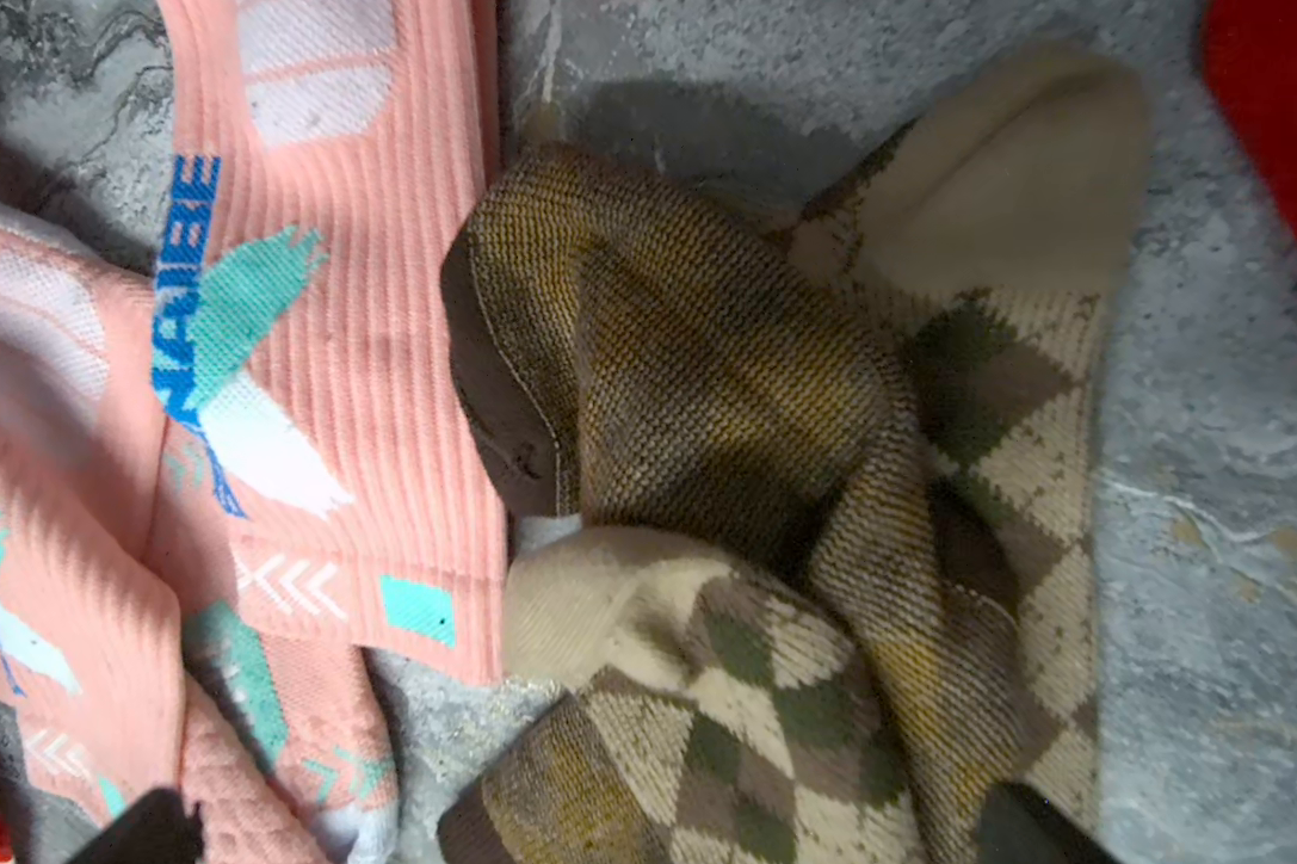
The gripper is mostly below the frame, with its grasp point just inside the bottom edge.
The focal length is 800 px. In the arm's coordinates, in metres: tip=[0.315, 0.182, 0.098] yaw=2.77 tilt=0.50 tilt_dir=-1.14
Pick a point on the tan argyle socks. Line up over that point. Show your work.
Tan argyle socks: pixel (773, 756)
Going straight down, the gripper lands at: (707, 662)
Offset right in the image ≈ 0.011 m
Offset up in the image ≈ -0.018 m
Image right, in the arm's axes = (cos(yaw), sin(yaw)) = (cos(2.77), sin(2.77)) = (-0.932, 0.363)
Image up, in the arm's axes = (-sin(yaw), cos(yaw)) = (-0.363, -0.932)
Move = offset right * image right + offset up * image up = 0.011 * (-0.932, 0.363) + (-0.018) * (-0.363, -0.932) = (-0.004, 0.021) m
Target = tip + move = (0.315, 0.182) + (-0.004, 0.021) = (0.311, 0.203) m
Distance to move = sqrt((-0.004)^2 + 0.021^2) = 0.021 m
Already lined up (within 0.02 m)? 0.021 >= 0.02, so no
